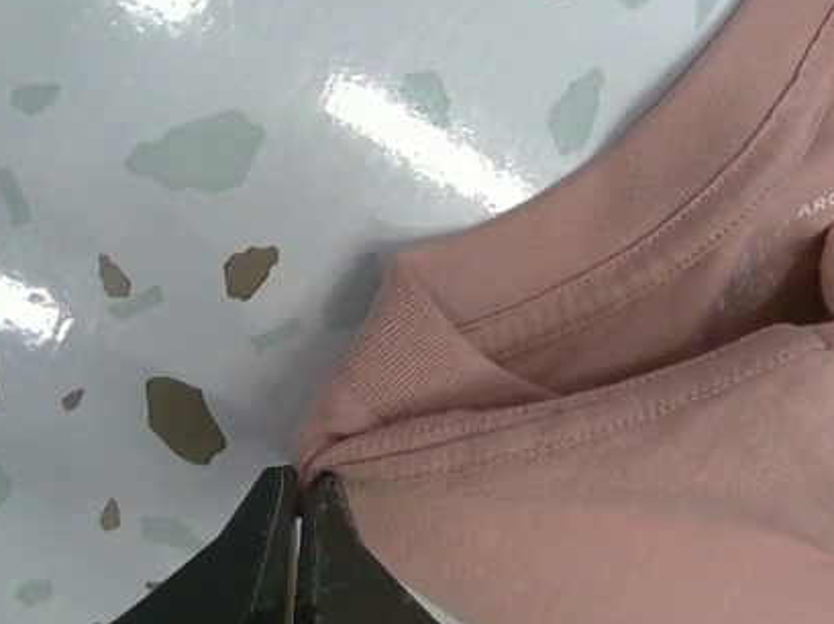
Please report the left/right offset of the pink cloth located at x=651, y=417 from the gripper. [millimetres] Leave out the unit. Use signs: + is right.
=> +71
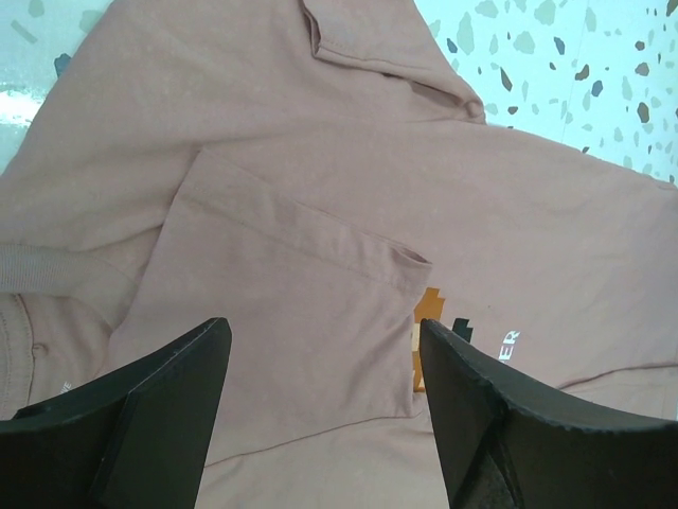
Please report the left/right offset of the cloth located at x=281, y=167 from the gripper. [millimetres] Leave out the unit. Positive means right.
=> -29
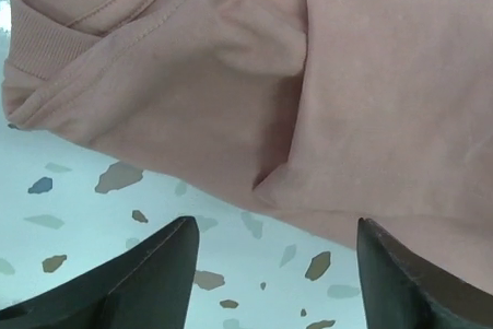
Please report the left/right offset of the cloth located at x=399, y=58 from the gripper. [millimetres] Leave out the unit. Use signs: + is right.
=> +55
